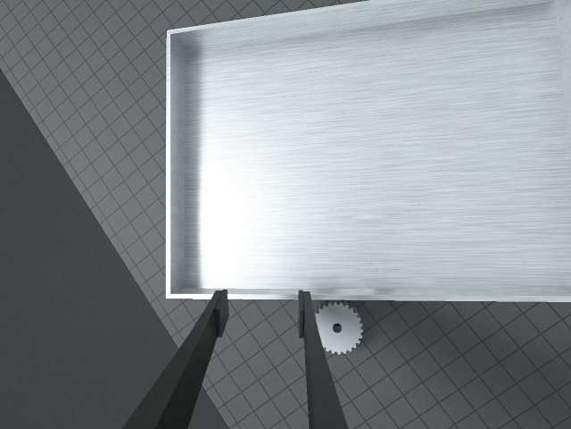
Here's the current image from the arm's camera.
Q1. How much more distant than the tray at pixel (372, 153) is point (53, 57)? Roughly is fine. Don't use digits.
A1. Forty-nine millimetres

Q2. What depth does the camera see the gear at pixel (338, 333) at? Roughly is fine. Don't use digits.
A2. One hundred seventy-eight millimetres

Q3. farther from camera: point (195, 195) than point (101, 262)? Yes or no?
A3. No

